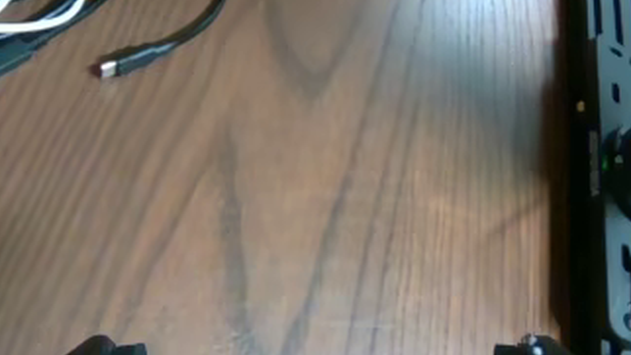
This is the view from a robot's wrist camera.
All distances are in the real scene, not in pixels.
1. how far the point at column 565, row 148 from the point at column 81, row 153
28.6cm
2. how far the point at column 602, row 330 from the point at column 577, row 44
20.0cm
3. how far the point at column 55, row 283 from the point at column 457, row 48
26.1cm
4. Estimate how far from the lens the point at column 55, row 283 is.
23.1cm
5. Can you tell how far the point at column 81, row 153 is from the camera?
25.3cm
